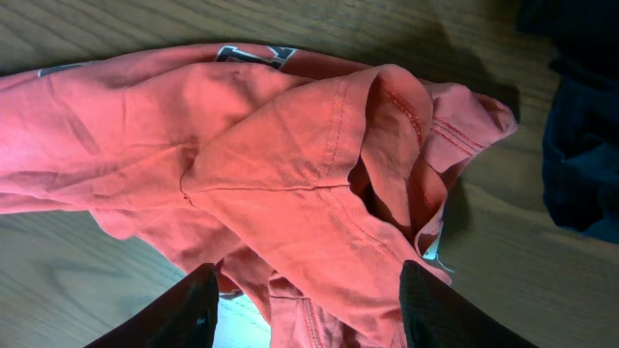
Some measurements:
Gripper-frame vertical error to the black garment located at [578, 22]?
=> up: 2.9 inches
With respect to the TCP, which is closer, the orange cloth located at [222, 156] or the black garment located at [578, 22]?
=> orange cloth
